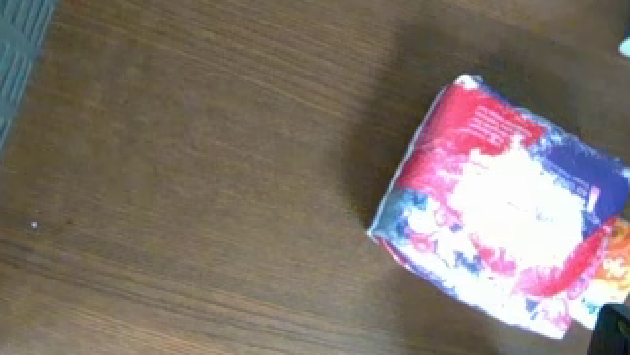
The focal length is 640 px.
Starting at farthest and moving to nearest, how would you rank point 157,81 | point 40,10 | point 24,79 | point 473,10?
point 473,10
point 157,81
point 24,79
point 40,10

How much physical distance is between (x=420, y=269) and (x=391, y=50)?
15.7 centimetres

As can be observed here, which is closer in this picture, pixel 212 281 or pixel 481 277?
pixel 481 277

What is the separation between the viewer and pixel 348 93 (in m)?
0.453

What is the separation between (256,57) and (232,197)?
0.324 feet

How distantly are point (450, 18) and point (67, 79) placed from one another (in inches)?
10.87

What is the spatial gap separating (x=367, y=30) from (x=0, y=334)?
32.4cm

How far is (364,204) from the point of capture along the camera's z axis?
0.453 meters

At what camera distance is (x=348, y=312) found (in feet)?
1.477

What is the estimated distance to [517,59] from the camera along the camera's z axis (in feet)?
1.544

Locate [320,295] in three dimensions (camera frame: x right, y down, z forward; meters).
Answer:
(0.003, 0.080, 0.448)

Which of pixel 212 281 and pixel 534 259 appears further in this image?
pixel 212 281

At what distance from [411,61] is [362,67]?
0.036m

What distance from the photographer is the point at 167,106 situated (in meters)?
0.435

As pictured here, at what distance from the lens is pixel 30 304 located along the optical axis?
0.420 m

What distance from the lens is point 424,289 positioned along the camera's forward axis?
18.04 inches

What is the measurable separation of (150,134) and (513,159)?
239 mm

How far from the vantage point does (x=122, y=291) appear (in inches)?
16.89

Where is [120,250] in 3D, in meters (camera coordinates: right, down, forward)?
(-0.131, 0.048, 0.429)

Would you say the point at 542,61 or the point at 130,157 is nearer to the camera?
the point at 130,157

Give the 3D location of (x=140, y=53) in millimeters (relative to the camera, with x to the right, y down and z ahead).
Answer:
(-122, -86, 432)

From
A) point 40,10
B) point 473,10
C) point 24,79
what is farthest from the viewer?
point 473,10

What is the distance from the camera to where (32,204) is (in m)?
0.421
